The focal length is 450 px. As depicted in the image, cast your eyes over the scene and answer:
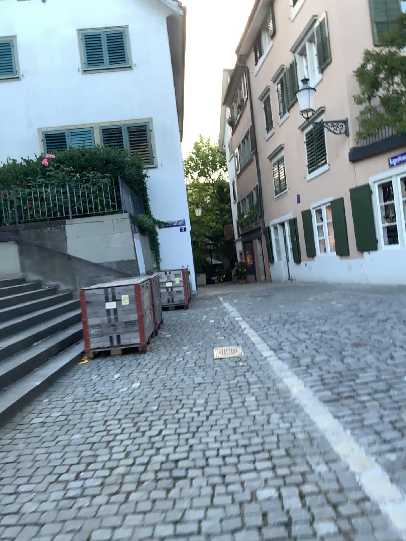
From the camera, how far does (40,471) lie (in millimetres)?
2852

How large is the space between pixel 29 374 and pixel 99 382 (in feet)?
2.41

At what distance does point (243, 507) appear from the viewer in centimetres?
227

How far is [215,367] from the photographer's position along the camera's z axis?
4906mm

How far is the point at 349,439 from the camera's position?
2879mm

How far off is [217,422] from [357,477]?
1220 millimetres

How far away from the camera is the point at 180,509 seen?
2.30 meters

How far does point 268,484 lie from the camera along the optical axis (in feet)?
8.10

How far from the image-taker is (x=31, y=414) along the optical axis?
12.8 feet

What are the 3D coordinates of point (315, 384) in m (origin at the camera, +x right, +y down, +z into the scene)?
(1.00, 1.07, 4.01)

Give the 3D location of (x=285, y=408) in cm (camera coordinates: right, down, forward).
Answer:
(66, 113, 356)

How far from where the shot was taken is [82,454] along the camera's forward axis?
120 inches

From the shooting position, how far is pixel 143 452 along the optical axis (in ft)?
9.86

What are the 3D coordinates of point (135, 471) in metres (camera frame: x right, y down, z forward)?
(-0.41, 1.26, 2.75)
